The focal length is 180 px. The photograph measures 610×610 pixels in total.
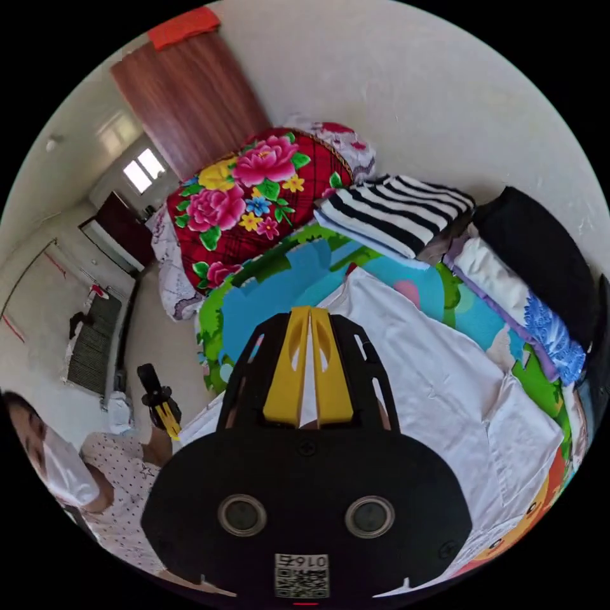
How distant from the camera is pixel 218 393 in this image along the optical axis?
393 mm

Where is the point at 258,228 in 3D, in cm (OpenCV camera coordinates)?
(-16.1, -27.1, 54.1)

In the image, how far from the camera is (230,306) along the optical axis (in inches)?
20.19

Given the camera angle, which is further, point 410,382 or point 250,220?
point 250,220

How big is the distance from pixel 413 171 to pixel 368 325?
0.66 m

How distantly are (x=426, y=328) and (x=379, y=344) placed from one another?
0.10 meters

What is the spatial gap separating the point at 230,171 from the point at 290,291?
2.040 ft

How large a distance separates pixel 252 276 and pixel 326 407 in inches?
21.25

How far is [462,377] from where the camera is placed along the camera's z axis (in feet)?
0.75

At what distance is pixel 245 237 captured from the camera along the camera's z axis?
536 millimetres

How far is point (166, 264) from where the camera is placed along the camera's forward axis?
54.0 cm

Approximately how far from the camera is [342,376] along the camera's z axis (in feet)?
0.24

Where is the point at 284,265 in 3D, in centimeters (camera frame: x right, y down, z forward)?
(-7.0, -13.8, 52.9)

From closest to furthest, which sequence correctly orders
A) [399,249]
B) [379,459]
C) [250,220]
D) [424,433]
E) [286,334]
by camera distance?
[379,459]
[286,334]
[424,433]
[399,249]
[250,220]

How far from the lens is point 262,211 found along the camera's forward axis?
53.8cm

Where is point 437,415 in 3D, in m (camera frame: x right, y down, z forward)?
(0.219, 0.177, 0.221)

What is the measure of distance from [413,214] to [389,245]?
0.11 m

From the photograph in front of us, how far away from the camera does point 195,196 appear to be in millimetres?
558

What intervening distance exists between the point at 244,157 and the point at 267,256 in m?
0.50

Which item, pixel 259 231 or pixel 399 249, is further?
pixel 259 231

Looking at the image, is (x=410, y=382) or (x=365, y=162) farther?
(x=365, y=162)

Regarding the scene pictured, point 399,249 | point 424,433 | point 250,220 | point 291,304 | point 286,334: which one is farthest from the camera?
point 250,220

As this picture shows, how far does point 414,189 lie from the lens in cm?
44.8
